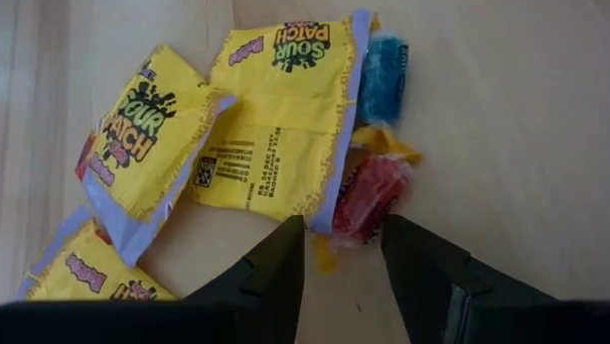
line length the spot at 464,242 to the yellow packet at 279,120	7.4 cm
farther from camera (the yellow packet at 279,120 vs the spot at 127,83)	the spot at 127,83
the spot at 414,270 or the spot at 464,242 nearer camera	the spot at 414,270
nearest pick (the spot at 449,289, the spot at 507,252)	the spot at 449,289
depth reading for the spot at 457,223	10.2 cm
